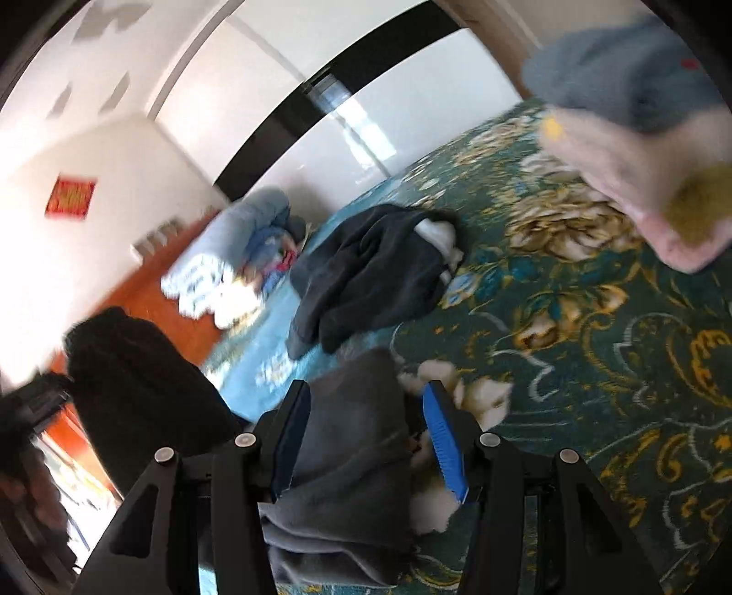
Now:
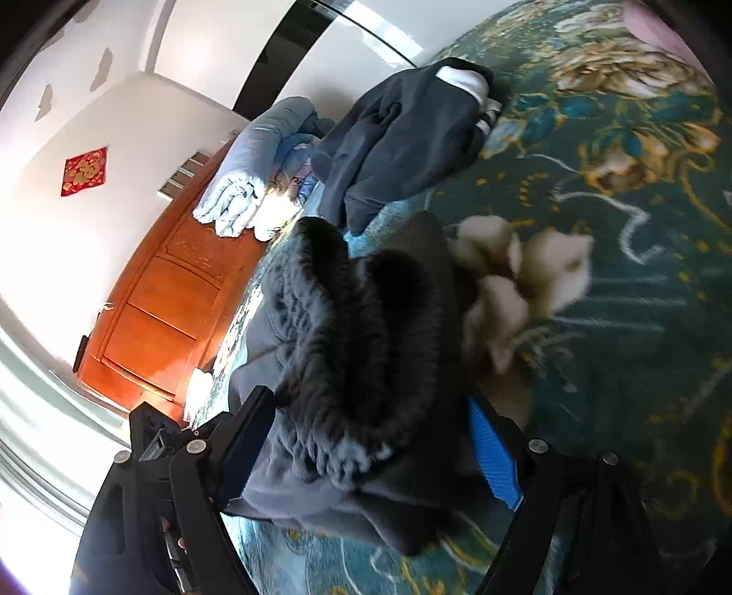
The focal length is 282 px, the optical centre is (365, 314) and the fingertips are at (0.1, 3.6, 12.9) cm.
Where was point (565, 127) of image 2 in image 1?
[508, 289]
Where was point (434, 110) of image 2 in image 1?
[409, 261]
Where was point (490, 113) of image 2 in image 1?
[452, 265]
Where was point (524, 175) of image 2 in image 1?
[472, 330]
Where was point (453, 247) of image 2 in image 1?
[411, 382]
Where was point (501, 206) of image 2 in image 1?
[452, 355]
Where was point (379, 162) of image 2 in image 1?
[355, 293]
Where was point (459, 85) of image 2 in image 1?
[432, 241]
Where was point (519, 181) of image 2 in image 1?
[468, 336]
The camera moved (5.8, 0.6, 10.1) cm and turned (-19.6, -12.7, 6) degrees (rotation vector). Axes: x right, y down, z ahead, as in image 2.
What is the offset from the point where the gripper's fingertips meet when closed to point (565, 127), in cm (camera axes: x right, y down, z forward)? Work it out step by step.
Match in image 1: (508, 289)
Lens distortion: too large to triangulate
Depth by eye ≈ 10.9 cm
Right of the camera ≈ 12.2 cm
Down from the camera ≈ -11.4 cm
Offset = (right, down, depth) - fingertips = (12.2, -11.4, 10.9) - (0.1, 3.6, 12.9) = (12.1, -15.0, -2.0) cm
Is that point where the fingertips would close? no
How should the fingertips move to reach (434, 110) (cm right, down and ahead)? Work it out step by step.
Match in image 1: (409, 261)
Lens distortion: too large to triangulate
Depth by eye ≈ 20.6 cm
Right of the camera ≈ 6.5 cm
Down from the camera ≈ -19.0 cm
Offset = (right, down, depth) - fingertips = (6.5, -19.0, 20.6) - (0.1, 3.6, 12.9) = (6.4, -22.6, 7.7) cm
Is that point where the fingertips would close? no
